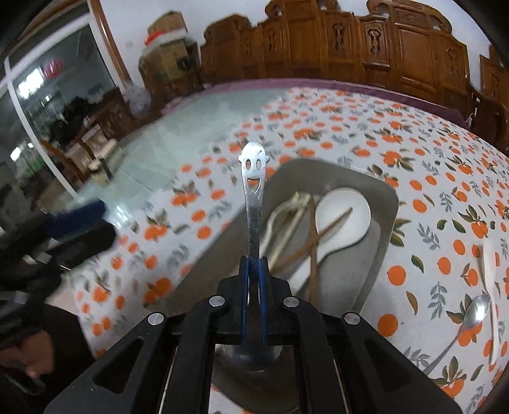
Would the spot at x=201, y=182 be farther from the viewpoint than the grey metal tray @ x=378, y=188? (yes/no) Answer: yes
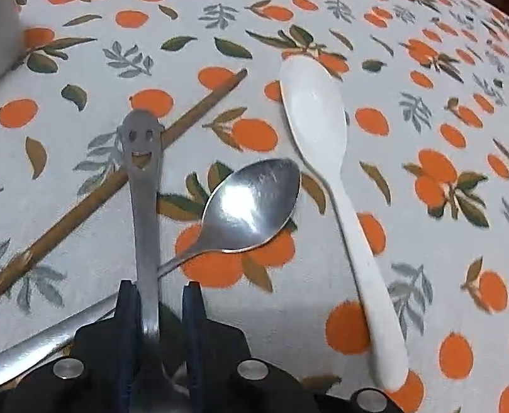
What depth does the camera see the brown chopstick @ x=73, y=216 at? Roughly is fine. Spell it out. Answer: thirteen centimetres
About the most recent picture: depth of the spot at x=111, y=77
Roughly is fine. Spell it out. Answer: eighteen centimetres
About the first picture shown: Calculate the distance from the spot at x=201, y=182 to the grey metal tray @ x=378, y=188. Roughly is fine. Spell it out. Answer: twenty-five centimetres
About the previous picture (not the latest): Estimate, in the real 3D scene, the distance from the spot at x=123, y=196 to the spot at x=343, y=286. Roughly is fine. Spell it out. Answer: forty-five centimetres
